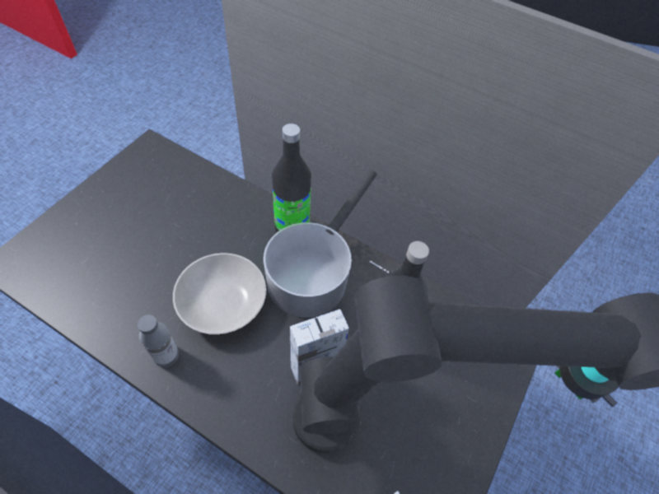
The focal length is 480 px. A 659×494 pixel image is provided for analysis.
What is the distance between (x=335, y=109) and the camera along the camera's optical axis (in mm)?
1327

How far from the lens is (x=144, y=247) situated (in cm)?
104.5

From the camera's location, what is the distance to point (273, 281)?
908 mm

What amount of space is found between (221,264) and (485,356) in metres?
0.61

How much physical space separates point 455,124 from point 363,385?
2.473 feet

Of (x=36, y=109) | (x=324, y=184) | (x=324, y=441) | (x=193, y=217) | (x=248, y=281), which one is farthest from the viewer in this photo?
(x=36, y=109)

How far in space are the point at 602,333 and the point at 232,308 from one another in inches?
25.83

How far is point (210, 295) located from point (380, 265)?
364 millimetres

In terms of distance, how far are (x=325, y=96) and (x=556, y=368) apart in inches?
48.93

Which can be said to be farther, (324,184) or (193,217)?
(324,184)

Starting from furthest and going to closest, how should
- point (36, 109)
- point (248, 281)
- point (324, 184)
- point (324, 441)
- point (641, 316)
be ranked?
point (36, 109) → point (324, 184) → point (248, 281) → point (324, 441) → point (641, 316)

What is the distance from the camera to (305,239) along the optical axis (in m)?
1.03

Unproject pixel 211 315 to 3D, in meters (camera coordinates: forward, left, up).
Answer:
(0.961, 0.234, -0.136)

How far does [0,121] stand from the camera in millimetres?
2245

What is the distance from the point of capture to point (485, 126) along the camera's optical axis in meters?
1.11

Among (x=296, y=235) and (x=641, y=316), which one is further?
(x=296, y=235)

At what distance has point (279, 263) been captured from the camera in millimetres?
1038

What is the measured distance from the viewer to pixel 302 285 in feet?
3.32

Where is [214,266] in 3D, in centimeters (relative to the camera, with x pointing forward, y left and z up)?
(99.9, 23.7, -4.0)

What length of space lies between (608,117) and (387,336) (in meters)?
0.73

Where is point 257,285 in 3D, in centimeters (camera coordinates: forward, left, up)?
(97.8, 14.5, -7.7)

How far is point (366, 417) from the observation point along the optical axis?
87.3cm
